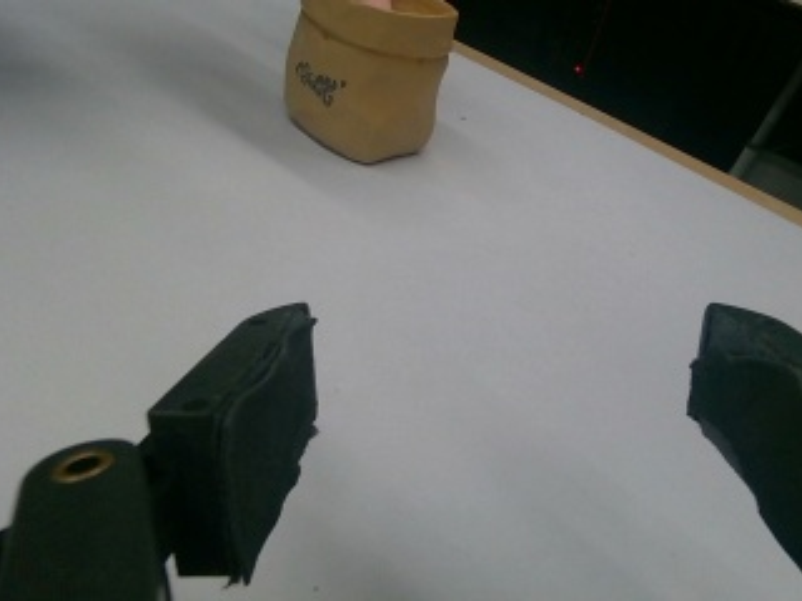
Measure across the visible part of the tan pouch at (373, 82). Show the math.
Actual span: about 8.3 cm
Endpoints: (284, 82), (439, 82)
Span in pixels = 439 - 284 = 155 px
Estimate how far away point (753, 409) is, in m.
0.08
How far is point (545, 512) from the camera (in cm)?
15.7
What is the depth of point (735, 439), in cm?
8.7
